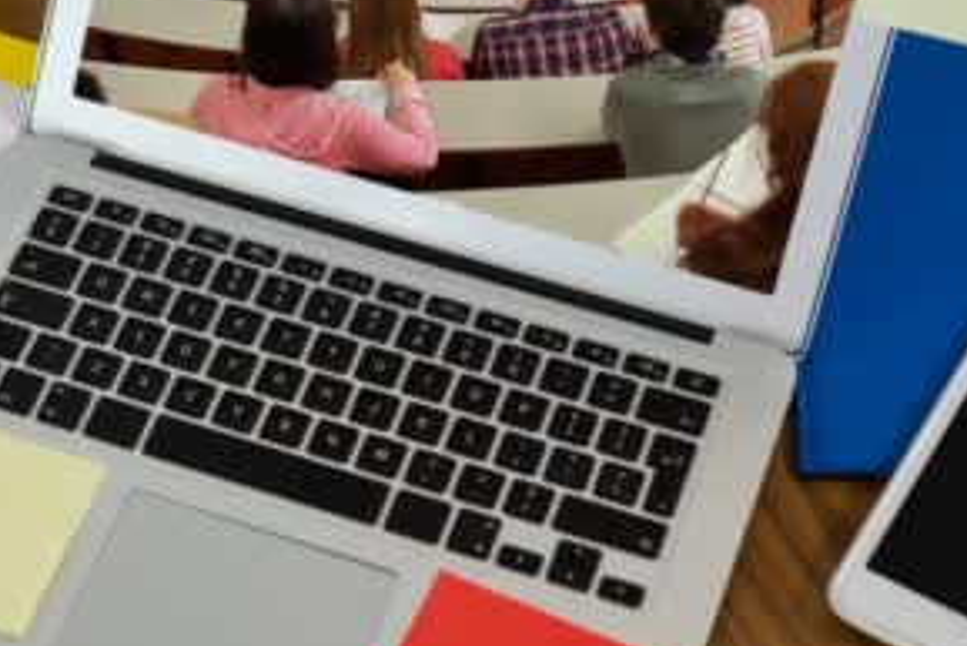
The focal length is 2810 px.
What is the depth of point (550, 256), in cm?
108.0
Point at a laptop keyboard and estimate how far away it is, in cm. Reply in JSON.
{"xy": [342, 389], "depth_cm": 106.4}
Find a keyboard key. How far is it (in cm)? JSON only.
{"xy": [266, 470], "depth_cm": 105.0}
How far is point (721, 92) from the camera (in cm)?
105.4
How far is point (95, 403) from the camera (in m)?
1.064
